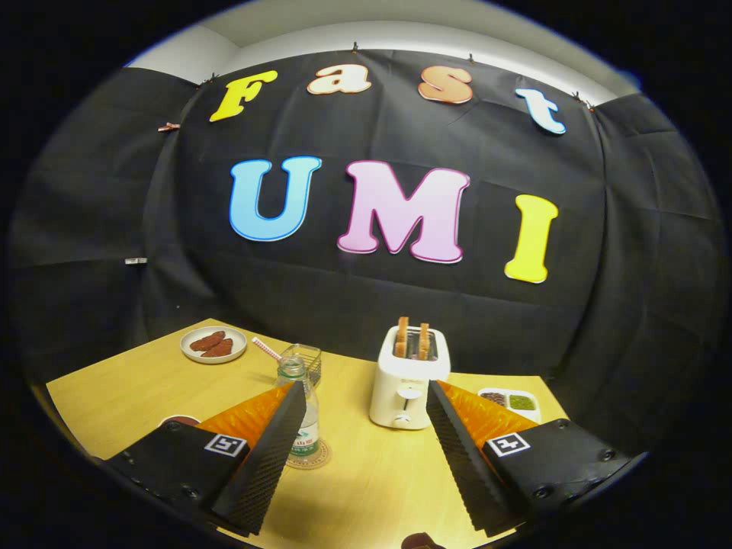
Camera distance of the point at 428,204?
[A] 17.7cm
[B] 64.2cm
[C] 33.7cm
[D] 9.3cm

B

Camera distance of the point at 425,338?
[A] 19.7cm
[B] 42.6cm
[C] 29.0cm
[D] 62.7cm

B

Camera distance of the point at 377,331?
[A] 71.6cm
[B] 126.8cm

A

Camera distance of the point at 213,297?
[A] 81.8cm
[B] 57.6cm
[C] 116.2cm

A

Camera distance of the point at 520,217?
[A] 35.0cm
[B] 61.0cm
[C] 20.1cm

B

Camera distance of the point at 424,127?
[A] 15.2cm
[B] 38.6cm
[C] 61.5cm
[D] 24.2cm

C

